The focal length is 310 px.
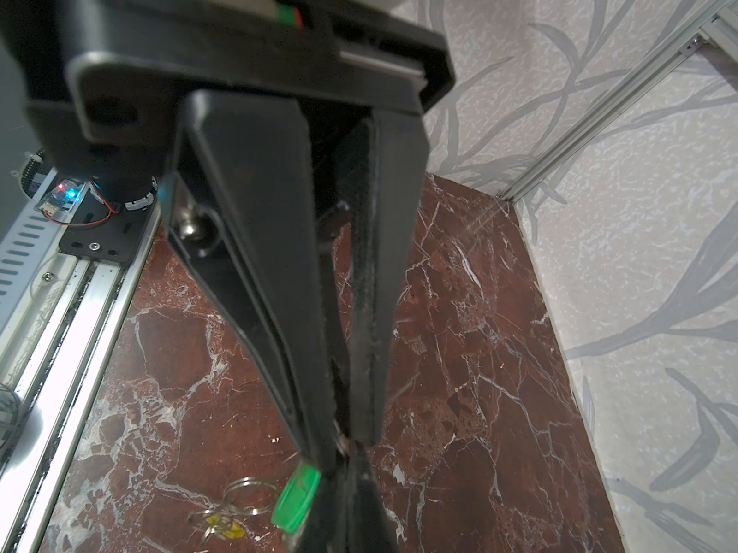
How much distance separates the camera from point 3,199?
0.315m

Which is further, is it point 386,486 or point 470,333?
point 470,333

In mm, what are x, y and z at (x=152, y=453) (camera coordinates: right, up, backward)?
(-210, -161, -284)

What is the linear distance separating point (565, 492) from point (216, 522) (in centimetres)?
48.4

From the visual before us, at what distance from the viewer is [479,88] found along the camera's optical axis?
0.635 m

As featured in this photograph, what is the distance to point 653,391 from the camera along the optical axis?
0.531 m

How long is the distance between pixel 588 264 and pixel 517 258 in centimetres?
12.4

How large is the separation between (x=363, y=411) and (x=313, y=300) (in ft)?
0.111

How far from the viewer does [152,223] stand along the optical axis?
38.2cm

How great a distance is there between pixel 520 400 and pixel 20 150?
768 millimetres

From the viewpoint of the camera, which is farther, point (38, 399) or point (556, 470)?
point (556, 470)

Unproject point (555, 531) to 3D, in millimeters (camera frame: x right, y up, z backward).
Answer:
(252, -326, -447)

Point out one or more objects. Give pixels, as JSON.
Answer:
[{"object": "green-tagged key", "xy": [297, 498]}]

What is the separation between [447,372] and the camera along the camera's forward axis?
0.485 metres

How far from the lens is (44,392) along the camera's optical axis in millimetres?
266

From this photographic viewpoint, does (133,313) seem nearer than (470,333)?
Yes

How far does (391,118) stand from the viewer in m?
0.073

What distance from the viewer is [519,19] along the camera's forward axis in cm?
54.6
